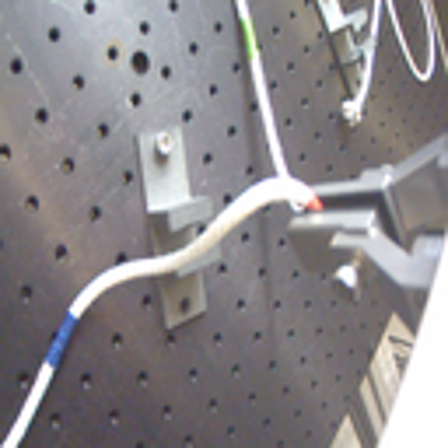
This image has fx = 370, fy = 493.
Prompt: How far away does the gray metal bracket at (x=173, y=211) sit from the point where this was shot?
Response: 18.3 cm.

